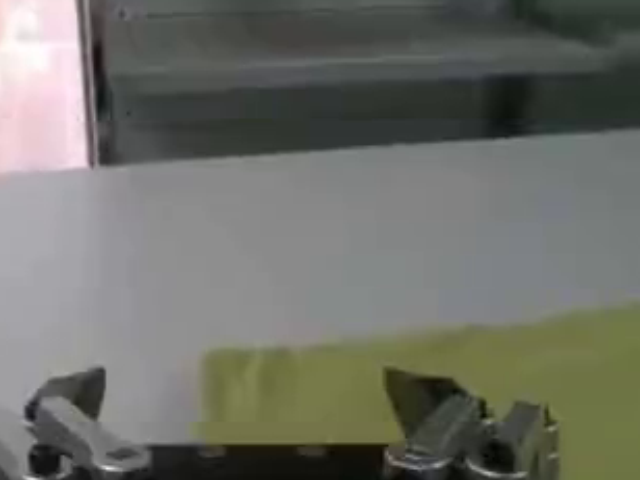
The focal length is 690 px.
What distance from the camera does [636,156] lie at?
60.9 centimetres

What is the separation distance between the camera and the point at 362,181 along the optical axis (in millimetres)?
522

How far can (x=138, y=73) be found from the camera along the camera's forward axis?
99.2 centimetres

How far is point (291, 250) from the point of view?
16.59 inches

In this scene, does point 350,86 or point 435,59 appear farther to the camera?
point 350,86

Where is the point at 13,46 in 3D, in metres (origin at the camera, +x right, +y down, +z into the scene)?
(-0.682, -0.432, 1.428)

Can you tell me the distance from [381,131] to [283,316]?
1.247 m

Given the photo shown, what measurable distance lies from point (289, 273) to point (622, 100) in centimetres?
133.9

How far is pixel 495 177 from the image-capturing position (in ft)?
1.795

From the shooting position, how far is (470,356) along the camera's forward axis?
13.48 inches

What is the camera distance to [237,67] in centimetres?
104.6

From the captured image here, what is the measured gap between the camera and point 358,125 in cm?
153.8

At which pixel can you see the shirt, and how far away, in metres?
(578, 416), 0.311 metres

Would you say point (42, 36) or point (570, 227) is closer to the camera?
point (570, 227)

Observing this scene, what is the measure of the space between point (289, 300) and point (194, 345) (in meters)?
0.064

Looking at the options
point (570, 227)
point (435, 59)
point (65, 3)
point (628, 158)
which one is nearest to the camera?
point (570, 227)

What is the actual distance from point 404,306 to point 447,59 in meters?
0.872

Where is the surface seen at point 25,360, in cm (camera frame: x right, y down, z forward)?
(-13.7, 5.7, 30.5)
